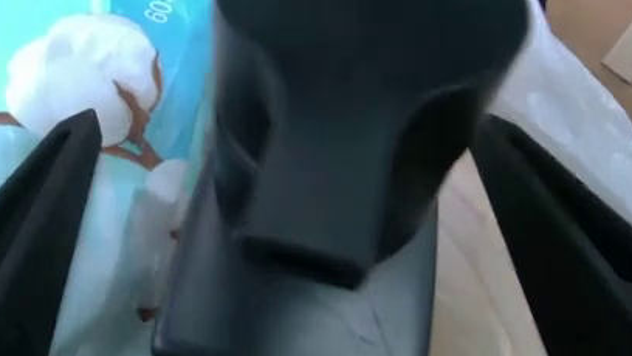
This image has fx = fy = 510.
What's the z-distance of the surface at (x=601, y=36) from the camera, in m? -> Approximately 0.276 metres
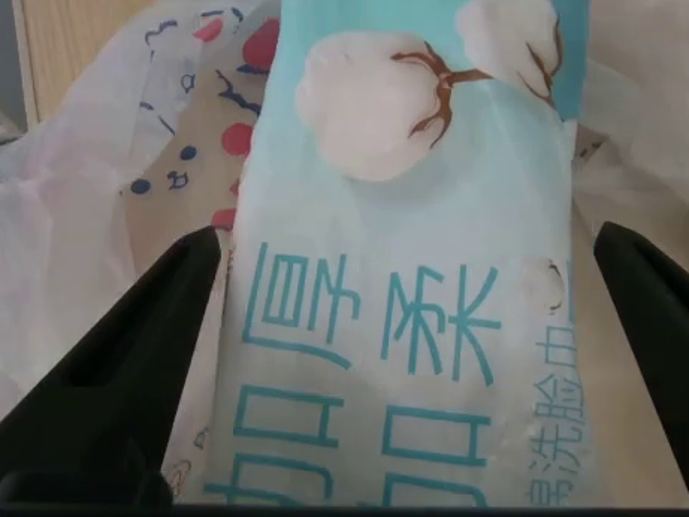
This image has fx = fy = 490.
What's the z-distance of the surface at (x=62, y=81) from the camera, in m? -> Approximately 0.233 metres
